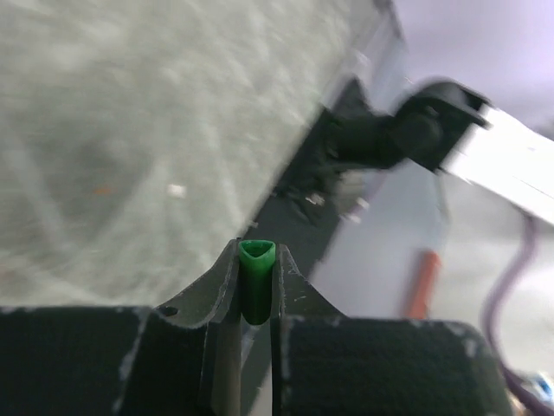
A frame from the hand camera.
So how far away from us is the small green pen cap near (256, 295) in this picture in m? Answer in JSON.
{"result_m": 0.088}
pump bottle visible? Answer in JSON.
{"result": false}
